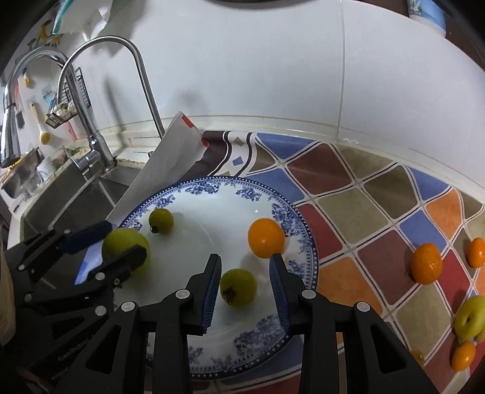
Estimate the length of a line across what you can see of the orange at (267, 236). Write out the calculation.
Physical size ≈ 3.1 cm
Edges: (248, 244), (282, 230)
Apparent size = √((282 − 248)² + (244 − 230)²) = 37 px
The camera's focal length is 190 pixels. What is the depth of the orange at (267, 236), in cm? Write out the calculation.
Distance from the camera = focal length × physical size ÷ apparent size = 190 × 3.1 ÷ 37 = 15.9 cm
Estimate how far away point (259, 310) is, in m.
0.13
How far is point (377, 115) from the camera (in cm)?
17.3
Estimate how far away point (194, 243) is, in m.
0.18
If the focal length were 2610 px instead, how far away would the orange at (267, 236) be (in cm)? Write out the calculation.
Distance from the camera = focal length × physical size ÷ apparent size = 2610 × 3.1 ÷ 37 = 218.7 cm
